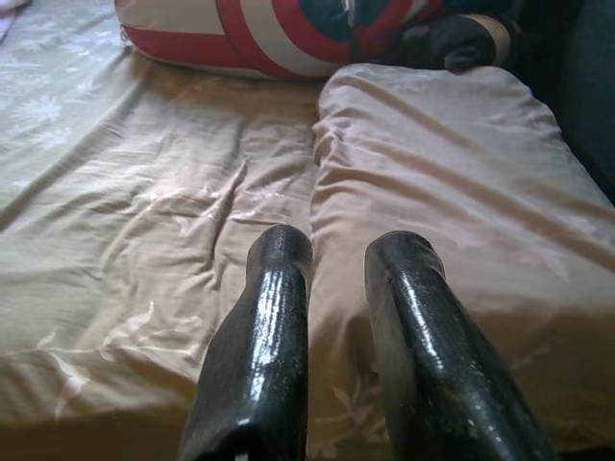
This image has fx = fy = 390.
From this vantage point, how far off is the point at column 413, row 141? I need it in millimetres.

552 mm

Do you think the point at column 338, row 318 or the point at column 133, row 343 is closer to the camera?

the point at column 338, row 318

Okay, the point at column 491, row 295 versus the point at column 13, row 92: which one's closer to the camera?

the point at column 491, row 295

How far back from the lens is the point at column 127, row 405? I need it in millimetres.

395 mm

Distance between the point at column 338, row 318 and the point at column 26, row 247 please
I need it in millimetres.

418 mm

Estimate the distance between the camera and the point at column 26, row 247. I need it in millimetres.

490 mm

